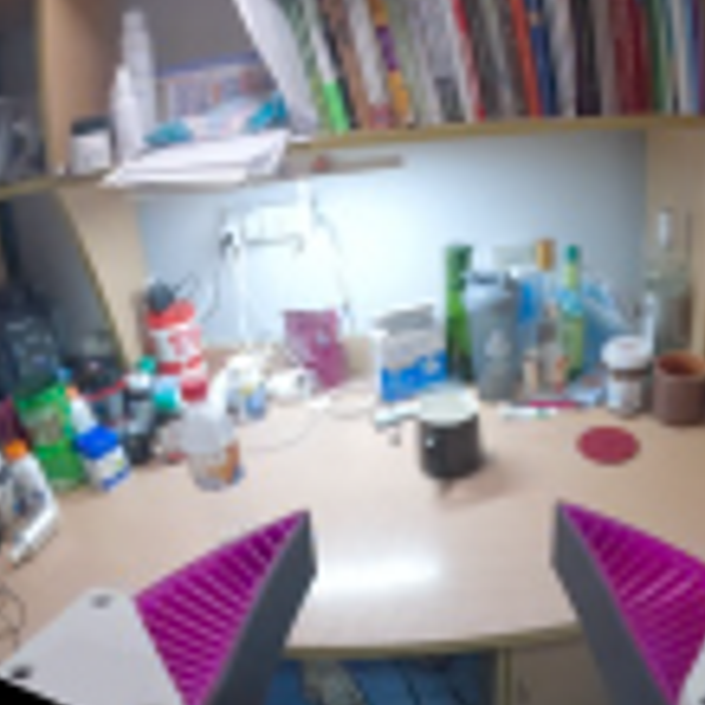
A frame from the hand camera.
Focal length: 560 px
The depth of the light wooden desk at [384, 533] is 710mm.
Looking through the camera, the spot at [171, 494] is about 832mm away.
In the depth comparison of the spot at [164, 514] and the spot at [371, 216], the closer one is the spot at [164, 514].
